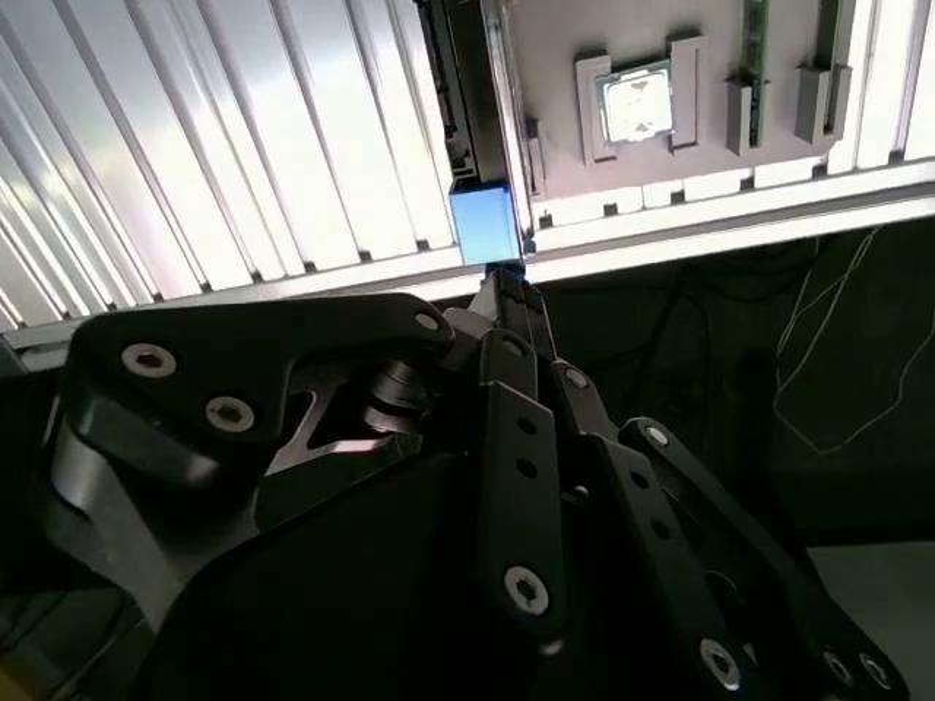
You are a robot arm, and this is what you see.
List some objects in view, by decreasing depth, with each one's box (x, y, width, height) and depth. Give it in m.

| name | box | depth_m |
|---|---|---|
| silver computer chip | [598, 61, 75, 82] | 0.300 |
| green memory module | [741, 0, 27, 148] | 0.283 |
| blue plastic block | [450, 187, 70, 77] | 0.196 |

